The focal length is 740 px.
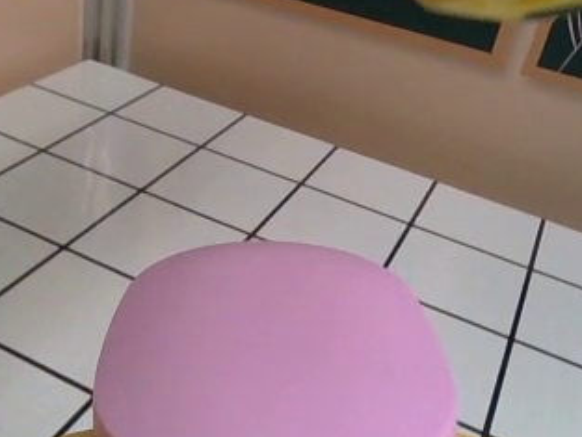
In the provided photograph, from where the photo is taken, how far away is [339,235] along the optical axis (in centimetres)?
58.6

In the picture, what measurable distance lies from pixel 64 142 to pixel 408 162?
13.58 inches

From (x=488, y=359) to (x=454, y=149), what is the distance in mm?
302

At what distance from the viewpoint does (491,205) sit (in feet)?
2.217

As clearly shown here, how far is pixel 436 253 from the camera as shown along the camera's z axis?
590 millimetres

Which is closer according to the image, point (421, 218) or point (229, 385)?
point (229, 385)

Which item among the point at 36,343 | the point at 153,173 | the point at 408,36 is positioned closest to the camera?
the point at 36,343

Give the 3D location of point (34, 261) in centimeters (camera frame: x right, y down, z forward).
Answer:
(-17.4, 2.9, 48.7)

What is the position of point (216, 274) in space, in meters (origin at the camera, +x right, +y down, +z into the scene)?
(-0.009, 0.007, 0.089)

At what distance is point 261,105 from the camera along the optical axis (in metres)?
0.802

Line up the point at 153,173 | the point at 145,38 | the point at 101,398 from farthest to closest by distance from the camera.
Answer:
the point at 145,38 > the point at 153,173 > the point at 101,398

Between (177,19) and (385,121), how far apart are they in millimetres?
254

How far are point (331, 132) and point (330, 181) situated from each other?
0.453ft

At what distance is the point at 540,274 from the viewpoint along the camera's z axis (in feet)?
1.941

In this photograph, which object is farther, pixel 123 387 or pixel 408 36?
pixel 408 36

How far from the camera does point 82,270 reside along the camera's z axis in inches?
19.28

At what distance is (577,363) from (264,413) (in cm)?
48.4

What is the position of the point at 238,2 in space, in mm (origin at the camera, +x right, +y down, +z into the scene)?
(-55, -225, 765)

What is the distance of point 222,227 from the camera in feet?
1.854

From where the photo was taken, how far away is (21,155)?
0.599 meters

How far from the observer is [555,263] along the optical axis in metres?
0.610

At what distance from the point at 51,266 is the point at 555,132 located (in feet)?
1.560

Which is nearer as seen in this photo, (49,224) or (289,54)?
(49,224)
